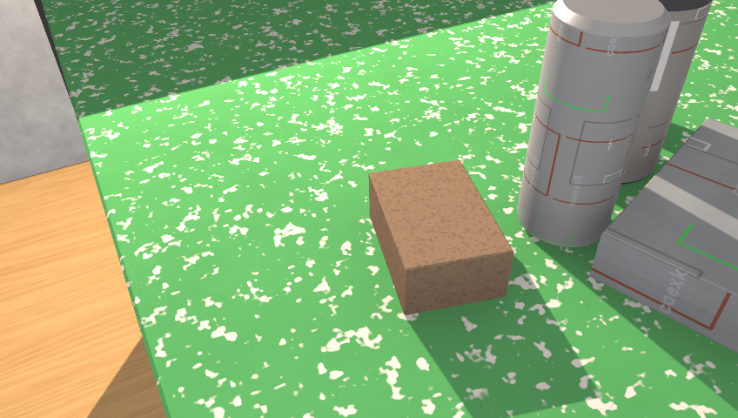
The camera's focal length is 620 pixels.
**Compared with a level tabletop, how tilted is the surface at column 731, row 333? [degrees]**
90

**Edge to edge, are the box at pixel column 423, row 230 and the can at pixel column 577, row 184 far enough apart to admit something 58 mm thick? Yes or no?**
no

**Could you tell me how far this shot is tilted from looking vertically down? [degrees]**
50

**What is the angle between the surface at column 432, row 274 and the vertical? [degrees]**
0

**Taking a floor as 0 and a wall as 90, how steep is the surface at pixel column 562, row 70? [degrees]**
90

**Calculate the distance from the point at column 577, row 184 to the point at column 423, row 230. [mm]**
84

